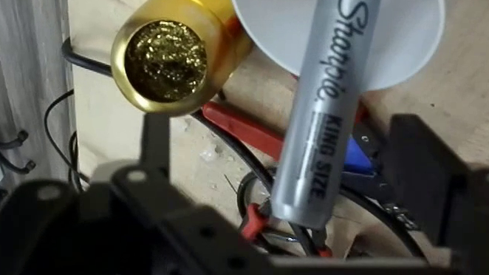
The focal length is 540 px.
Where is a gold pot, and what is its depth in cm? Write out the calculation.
Pixel: (180, 43)
Endpoints: (139, 8), (220, 88)
Size in the image = √((220 - 139)² + (88 - 8)²) = 114 px
True size ≈ 6.5 cm
Distance from the camera = focal length × true size / size in the image = 540 × 6.5 / 114 = 30.8 cm
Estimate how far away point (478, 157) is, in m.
0.292
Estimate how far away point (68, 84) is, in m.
2.783
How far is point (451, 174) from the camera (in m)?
0.128
